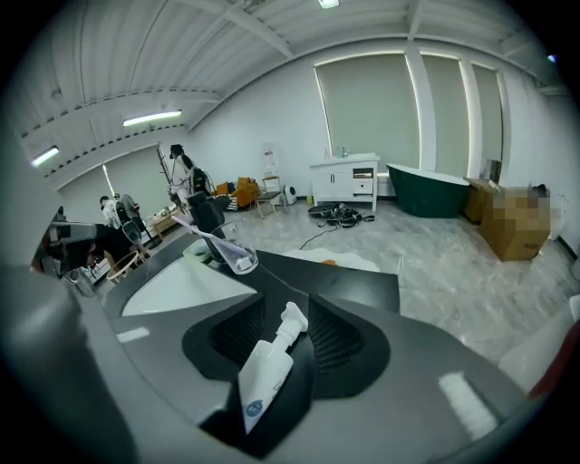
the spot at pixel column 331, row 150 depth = 2.204 meters.
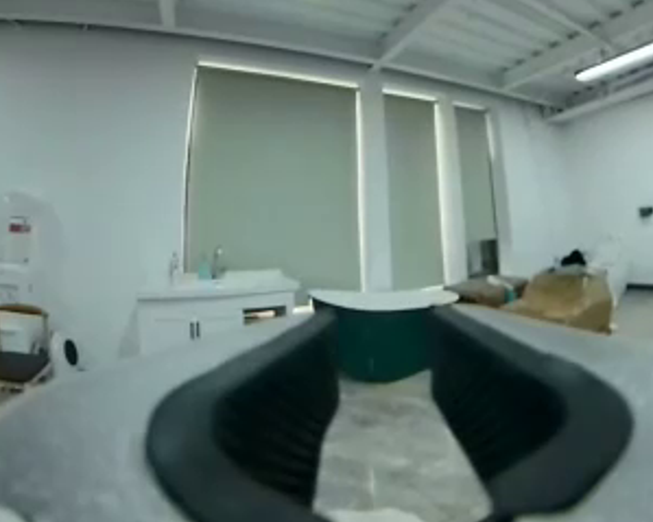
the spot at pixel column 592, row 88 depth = 3.200 meters.
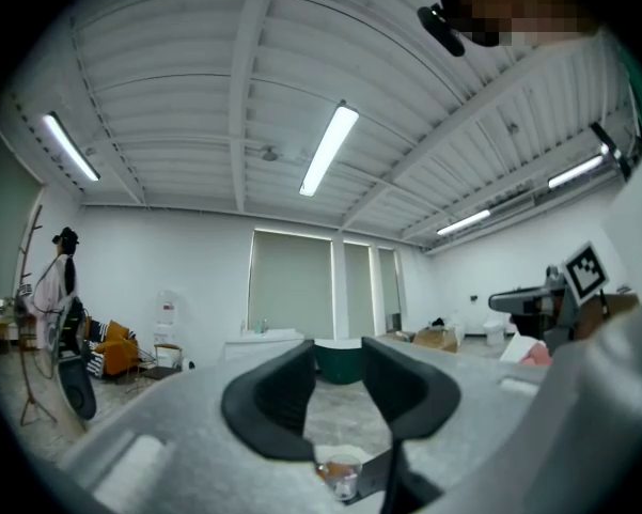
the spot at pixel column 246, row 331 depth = 2.220 meters.
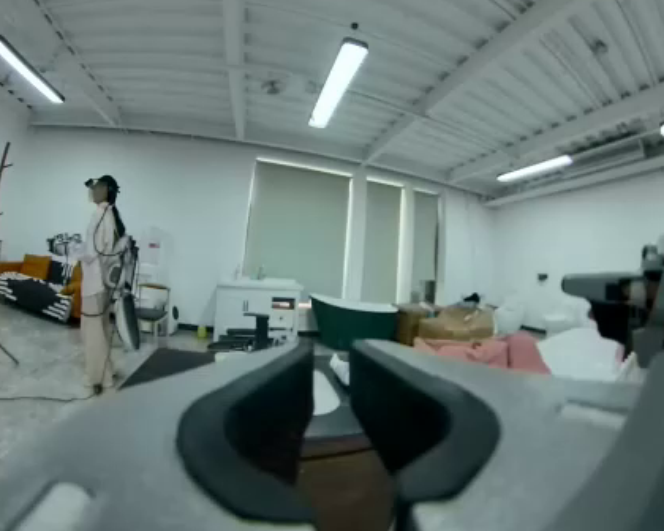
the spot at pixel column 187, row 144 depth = 2.806 meters.
